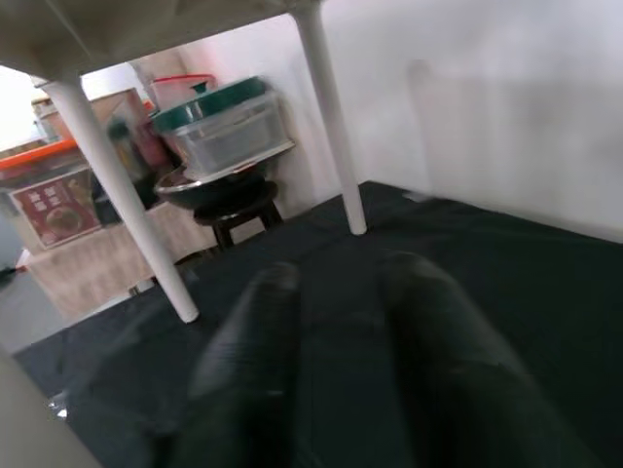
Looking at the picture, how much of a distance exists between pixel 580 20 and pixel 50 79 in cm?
56.6

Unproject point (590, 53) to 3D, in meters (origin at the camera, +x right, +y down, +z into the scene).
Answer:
(0.307, -0.202, 0.448)

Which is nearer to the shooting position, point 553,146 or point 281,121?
point 553,146

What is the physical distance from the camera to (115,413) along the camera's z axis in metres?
0.495

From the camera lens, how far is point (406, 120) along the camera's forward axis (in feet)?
2.457

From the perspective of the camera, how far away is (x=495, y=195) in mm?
661

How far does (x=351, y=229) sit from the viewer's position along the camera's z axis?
2.370ft

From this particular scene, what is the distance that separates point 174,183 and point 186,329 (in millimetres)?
617

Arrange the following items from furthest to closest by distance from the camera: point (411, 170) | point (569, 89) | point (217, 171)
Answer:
point (217, 171), point (411, 170), point (569, 89)

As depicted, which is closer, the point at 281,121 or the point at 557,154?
the point at 557,154

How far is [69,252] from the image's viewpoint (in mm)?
1208

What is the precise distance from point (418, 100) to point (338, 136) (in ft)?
0.621

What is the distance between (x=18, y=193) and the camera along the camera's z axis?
113.3cm

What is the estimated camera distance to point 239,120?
1048mm

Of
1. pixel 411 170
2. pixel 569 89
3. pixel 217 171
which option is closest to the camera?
pixel 569 89

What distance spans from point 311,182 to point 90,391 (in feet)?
2.584

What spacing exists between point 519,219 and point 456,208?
4.46 inches

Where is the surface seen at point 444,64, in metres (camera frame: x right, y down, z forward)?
(0.194, -0.257, 0.610)

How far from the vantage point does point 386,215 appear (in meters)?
0.747

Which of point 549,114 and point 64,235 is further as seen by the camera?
point 64,235

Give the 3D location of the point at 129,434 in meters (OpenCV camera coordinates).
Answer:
(-0.221, 0.237, 0.457)

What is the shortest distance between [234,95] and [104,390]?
0.765 metres

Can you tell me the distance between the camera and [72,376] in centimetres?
59.3
